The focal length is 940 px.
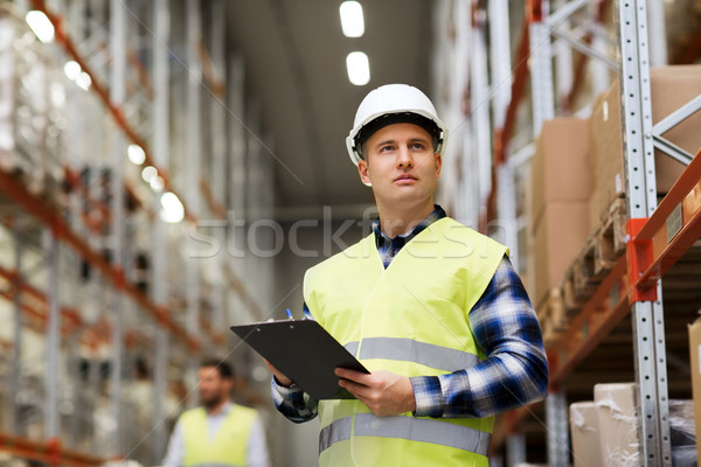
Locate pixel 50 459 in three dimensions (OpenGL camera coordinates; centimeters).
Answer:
(-318, -240, -992)

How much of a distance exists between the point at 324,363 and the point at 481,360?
543mm

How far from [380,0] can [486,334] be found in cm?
1633

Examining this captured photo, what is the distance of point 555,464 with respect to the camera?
667 cm

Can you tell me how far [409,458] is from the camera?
266 centimetres

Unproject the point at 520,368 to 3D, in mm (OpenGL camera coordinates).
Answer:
(477, -379, -2625)

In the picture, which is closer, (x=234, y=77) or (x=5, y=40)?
(x=5, y=40)

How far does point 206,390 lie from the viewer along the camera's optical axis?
740 cm

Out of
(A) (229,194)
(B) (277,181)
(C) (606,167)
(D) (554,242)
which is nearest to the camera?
(C) (606,167)

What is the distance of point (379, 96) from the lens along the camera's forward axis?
3.06 metres

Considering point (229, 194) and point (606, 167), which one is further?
point (229, 194)

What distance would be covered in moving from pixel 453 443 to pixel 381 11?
16861mm

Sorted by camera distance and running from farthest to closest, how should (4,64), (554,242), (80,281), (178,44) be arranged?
(178,44), (80,281), (4,64), (554,242)

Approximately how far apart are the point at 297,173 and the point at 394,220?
2342cm

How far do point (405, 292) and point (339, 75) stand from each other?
60.8 ft

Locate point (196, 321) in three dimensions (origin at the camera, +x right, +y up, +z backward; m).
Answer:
(-2.79, -1.60, -16.95)

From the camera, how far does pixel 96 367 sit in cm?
1406

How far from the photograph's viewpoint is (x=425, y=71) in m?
21.8

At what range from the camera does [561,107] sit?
11.2 metres

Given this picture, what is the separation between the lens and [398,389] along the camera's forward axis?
101 inches

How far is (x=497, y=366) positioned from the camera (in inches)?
104

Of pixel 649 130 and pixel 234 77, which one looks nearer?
pixel 649 130

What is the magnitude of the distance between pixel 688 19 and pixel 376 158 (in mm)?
6733
